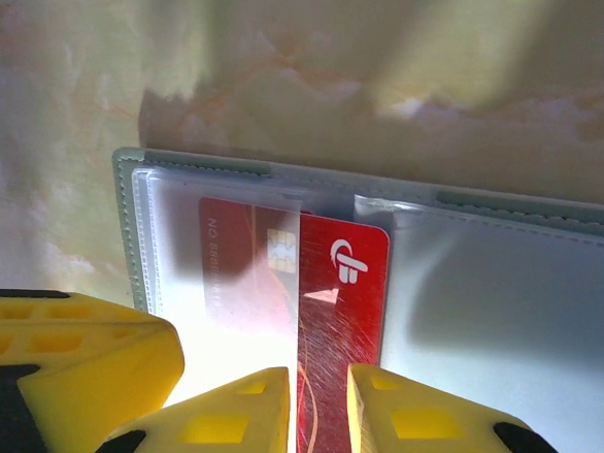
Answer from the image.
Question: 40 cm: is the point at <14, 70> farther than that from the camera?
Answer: no

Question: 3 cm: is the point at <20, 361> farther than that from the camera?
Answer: yes

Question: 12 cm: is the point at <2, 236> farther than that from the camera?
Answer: yes

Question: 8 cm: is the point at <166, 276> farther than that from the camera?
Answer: yes

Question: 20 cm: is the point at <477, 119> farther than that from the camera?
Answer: no

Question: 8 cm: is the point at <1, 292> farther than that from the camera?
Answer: yes

